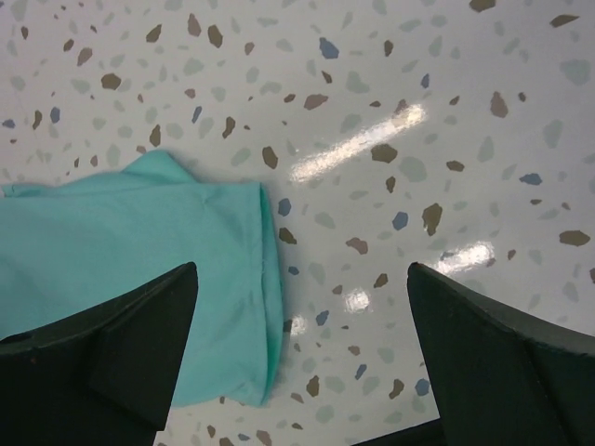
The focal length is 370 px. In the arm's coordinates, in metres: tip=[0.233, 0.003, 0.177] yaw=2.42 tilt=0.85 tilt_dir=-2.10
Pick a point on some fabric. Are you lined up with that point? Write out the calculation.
Fabric: at (89, 239)
Spot straight below the gripper: (346, 240)
Offset right in the image: about -0.257 m
Offset up in the image: about -0.003 m
Image right, in the arm's axes = (cos(yaw), sin(yaw)) = (cos(2.42), sin(2.42)) = (-0.751, 0.661)
Image up, in the arm's axes = (-sin(yaw), cos(yaw)) = (-0.661, -0.751)
Move = offset right * image right + offset up * image up = -0.257 * (-0.751, 0.661) + (-0.003) * (-0.661, -0.751) = (0.195, -0.168) m
New position = tip + move = (0.233, 0.003) + (0.195, -0.168) = (0.428, -0.165) m
Distance to move = sqrt(0.195^2 + (-0.168)^2) = 0.257 m
Lined up (within 0.02 m)? 0.257 >= 0.02, so no
